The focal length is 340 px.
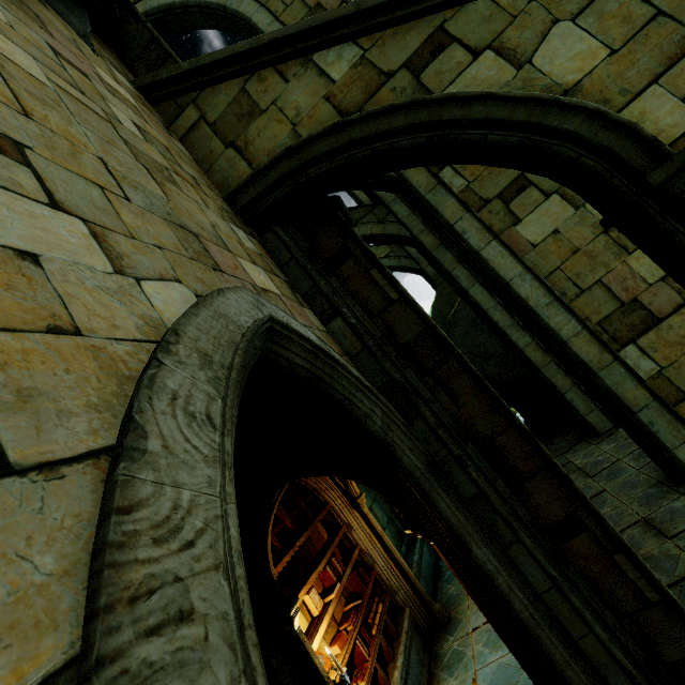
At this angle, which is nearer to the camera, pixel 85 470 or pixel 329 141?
pixel 85 470

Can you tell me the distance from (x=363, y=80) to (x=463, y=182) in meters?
4.49

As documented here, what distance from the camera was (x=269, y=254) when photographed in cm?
443

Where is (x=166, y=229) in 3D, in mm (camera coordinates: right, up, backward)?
(-1173, 752, -2281)

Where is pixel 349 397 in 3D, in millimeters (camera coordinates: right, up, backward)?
(66, -525, -3262)

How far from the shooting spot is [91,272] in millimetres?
1361

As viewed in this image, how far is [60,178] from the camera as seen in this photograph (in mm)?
1657

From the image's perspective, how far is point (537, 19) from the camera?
11.9ft

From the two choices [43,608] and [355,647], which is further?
[355,647]

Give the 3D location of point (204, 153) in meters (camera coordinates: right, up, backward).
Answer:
(-1.92, 2.63, -4.77)

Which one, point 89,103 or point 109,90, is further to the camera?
point 109,90

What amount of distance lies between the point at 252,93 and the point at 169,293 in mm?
4236

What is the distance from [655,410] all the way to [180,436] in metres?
8.50

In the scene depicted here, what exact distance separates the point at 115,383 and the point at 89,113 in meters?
2.72

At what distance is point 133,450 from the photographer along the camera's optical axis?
2.96ft

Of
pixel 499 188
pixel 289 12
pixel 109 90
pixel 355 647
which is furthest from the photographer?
pixel 289 12

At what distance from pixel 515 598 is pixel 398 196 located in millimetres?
12102

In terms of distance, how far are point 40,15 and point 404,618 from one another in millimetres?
10857

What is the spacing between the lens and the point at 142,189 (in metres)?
2.43

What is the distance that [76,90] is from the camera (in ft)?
9.07

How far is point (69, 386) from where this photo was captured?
3.11 feet

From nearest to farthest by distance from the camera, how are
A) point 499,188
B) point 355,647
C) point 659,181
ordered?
point 659,181 → point 355,647 → point 499,188

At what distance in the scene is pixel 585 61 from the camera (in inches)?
137
